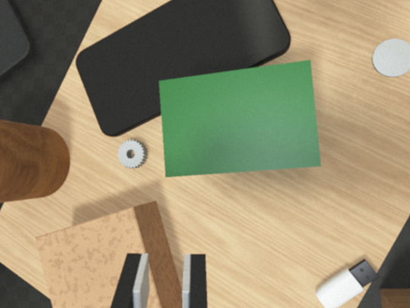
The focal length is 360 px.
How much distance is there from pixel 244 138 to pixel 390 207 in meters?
0.11

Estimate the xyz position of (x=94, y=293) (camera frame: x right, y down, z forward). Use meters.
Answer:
(-0.069, 0.086, 0.226)

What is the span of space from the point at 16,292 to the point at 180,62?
222 mm

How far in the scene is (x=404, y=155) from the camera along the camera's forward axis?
0.758ft

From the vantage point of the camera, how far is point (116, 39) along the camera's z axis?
26.7cm

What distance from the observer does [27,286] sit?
28.6cm

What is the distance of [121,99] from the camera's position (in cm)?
26.5

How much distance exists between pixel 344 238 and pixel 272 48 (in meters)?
0.13

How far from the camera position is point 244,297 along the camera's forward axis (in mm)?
249

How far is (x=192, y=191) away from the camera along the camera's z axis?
0.26 m

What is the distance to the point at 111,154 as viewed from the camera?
10.78 inches

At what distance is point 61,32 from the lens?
0.943 feet

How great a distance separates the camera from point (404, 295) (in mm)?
217

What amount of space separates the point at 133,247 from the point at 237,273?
0.08 metres

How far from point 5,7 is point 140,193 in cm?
19.1

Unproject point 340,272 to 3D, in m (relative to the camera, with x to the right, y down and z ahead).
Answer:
(0.084, 0.074, 0.231)

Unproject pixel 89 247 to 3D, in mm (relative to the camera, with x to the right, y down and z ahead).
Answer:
(-72, 59, 228)
